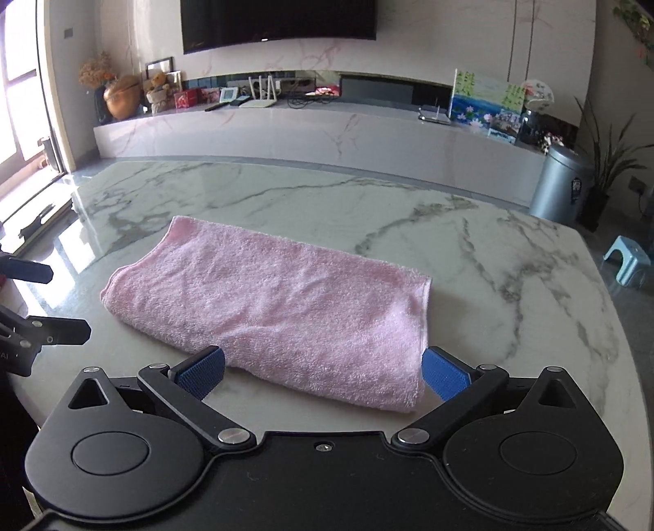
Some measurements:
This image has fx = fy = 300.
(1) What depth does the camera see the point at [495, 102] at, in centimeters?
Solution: 121.3 centimeters.
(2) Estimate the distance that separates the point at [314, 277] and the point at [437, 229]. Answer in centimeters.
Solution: I get 22.0 centimeters.
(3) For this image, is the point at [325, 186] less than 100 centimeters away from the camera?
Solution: yes
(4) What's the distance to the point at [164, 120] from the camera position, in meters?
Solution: It's about 1.608 meters away.
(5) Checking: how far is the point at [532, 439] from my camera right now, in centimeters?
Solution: Its depth is about 4.7 centimeters.
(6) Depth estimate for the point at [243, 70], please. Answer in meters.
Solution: Depth: 1.515 meters.
